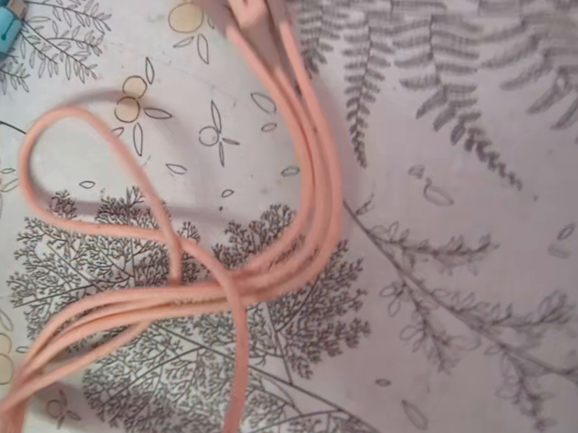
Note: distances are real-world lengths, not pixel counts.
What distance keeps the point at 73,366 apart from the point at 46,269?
1.31 inches

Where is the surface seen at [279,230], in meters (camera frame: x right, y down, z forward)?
(-0.004, 0.004, 0.144)

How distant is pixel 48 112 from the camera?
0.494 ft

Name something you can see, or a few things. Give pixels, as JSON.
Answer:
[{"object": "pink cable", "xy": [136, 299]}]

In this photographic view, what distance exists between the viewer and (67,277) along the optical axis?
144 millimetres

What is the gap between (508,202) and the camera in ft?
0.471

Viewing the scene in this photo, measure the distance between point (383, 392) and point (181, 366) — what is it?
0.201ft

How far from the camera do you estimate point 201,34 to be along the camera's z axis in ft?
0.503

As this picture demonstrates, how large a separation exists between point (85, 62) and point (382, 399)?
14.5 centimetres

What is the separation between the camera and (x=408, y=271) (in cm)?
14.2

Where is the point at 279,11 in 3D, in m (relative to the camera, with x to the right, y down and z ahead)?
(-0.005, -0.064, 0.150)

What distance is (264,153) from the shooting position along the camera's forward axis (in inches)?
5.81

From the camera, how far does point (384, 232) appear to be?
0.471ft

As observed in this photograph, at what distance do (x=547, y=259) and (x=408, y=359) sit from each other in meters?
0.047

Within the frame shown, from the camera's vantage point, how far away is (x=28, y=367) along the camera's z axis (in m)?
0.137
